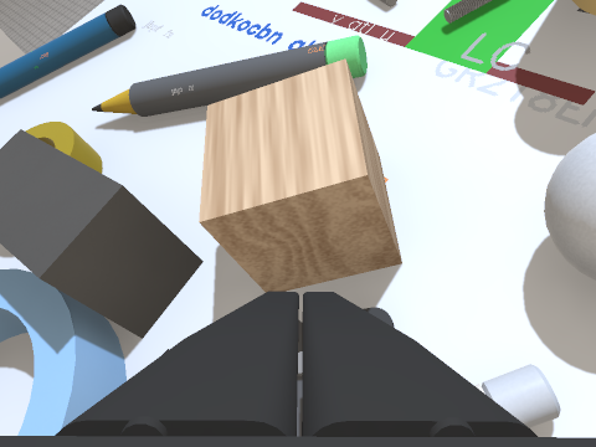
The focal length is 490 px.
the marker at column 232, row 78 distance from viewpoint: 21.1 centimetres
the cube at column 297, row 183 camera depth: 12.3 centimetres
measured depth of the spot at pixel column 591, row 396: 11.4 centimetres
